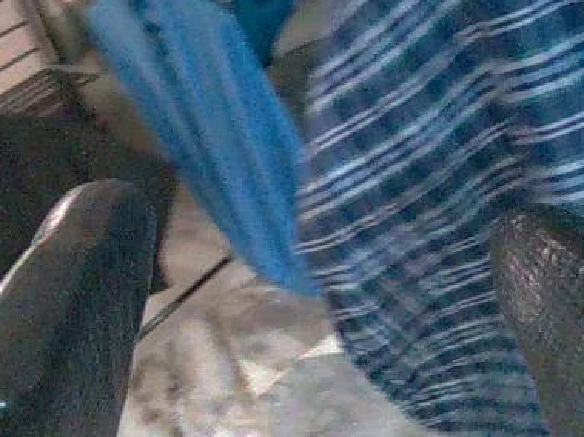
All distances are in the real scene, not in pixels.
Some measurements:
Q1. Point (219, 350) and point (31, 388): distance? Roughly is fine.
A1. Straight line: 124 centimeters.

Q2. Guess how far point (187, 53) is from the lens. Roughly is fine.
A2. It's about 89 centimeters away.

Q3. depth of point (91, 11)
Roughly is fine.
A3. The depth is 99 centimeters.

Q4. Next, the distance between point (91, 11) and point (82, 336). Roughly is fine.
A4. roughly 103 centimeters

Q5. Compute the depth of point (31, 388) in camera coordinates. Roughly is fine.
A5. Roughly 6 centimeters.

